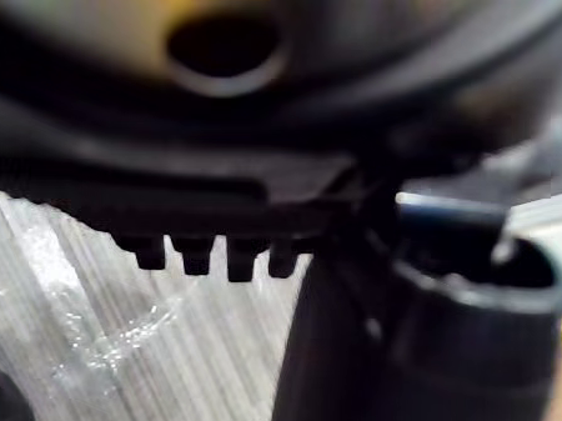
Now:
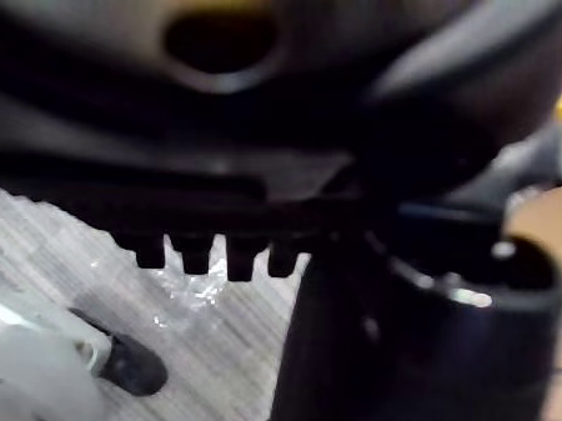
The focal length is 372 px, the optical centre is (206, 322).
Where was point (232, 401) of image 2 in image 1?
out of view
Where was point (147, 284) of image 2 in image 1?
[51, 329]
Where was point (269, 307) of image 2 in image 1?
[168, 387]
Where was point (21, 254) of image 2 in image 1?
out of view
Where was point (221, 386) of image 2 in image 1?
out of view
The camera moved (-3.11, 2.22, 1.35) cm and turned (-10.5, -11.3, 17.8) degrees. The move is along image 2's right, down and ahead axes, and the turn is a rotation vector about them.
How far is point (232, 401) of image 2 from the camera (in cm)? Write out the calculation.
Match in image 1: out of view, so can't triangulate
Estimated depth ≈ 65.7 cm
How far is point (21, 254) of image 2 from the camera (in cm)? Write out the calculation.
Match in image 1: out of view, so can't triangulate
Estimated depth ≈ 54.9 cm
